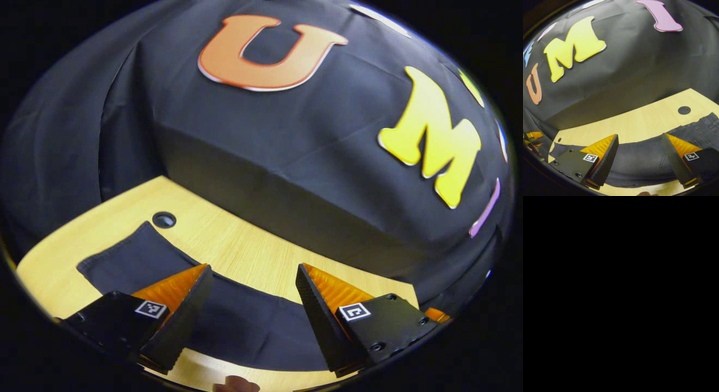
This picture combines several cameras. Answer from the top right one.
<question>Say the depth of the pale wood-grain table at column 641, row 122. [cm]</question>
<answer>Approx. 31.7 centimeters.</answer>
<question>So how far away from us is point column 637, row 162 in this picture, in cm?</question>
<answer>Approx. 16.3 centimeters.</answer>
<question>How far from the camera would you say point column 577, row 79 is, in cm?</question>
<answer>Approx. 34.4 centimeters.</answer>
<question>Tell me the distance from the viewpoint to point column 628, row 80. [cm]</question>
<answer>Approx. 34.8 centimeters.</answer>
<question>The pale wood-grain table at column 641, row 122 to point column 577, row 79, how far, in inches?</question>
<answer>Approx. 13.3 inches.</answer>
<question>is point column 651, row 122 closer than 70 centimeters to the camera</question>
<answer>Yep.</answer>
